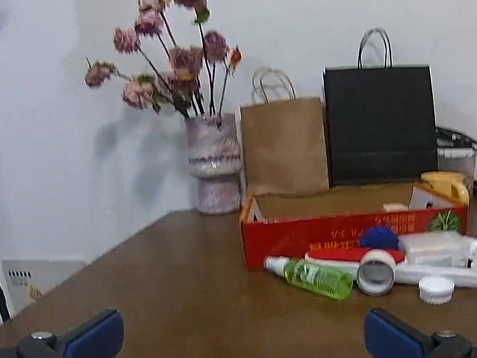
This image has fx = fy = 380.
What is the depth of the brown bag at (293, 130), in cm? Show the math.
Real size ≈ 20.5 cm
Endpoints: (242, 134), (323, 128)
Size in the image = sqrt((323 - 242)^2 + (134 - 128)^2) = 81 px
Distance from the camera = focal length * real size / size in the image = 380 * 20.5 / 81 = 96.2 cm
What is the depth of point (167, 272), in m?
0.55
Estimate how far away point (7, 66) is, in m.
1.06
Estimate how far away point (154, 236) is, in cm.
76.8
